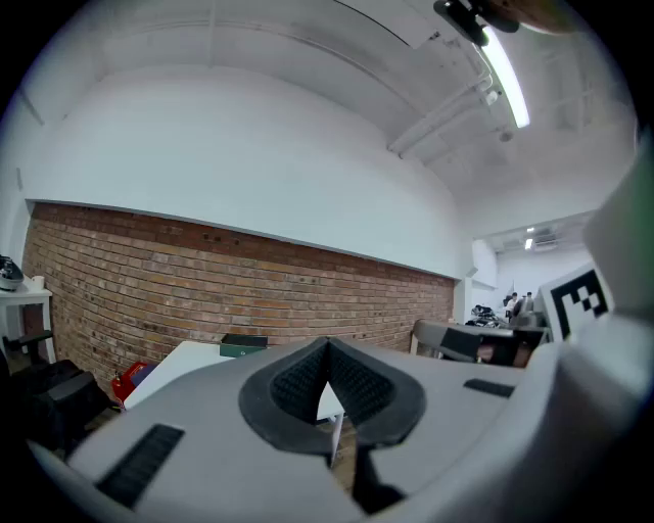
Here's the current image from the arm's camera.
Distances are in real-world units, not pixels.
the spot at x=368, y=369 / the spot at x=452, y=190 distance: 3.80m.
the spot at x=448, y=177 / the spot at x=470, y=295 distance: 2.22m.
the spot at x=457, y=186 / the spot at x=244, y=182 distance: 3.57m.
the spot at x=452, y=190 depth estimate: 2.49m.
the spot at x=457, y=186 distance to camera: 2.35m.
